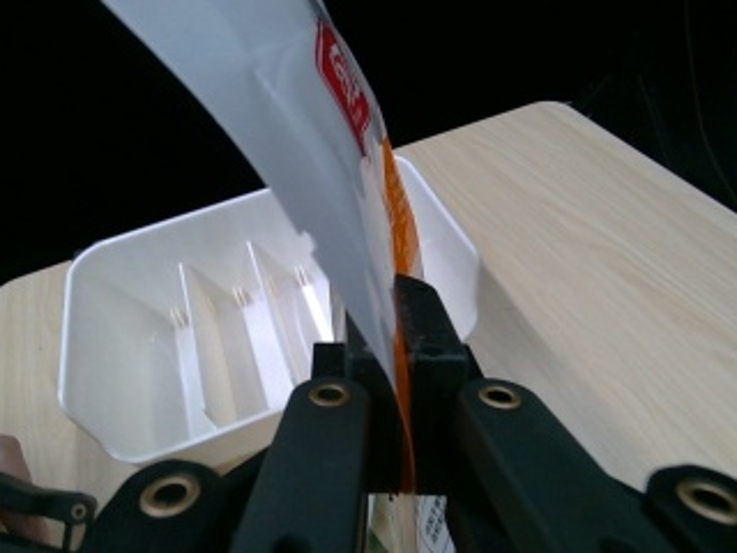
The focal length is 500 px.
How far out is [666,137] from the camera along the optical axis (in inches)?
49.58

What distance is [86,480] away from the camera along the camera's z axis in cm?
30.9

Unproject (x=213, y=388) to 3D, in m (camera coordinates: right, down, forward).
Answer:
(-0.098, 0.070, 0.308)

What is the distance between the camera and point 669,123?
1.241 meters

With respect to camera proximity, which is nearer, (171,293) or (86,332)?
(86,332)

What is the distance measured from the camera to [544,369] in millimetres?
333

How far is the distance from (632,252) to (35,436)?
456mm

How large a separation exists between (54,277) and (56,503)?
31.4 centimetres

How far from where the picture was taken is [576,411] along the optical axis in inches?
12.25

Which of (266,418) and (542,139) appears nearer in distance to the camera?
(266,418)

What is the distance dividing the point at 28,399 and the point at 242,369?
166mm

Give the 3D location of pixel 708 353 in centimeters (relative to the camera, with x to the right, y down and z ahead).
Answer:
(21.4, 4.9, 33.0)

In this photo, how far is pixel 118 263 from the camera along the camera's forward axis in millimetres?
327

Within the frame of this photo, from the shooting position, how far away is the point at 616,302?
0.363m

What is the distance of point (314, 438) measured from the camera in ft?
0.203

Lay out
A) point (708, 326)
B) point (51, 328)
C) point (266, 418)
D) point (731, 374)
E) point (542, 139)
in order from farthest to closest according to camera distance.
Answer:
point (542, 139) > point (51, 328) > point (708, 326) > point (731, 374) > point (266, 418)

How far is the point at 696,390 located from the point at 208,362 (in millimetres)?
303

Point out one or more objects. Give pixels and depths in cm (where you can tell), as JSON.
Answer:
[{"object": "divided tray", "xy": [134, 335], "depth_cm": 35.2}, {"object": "pouch", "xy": [309, 150]}]
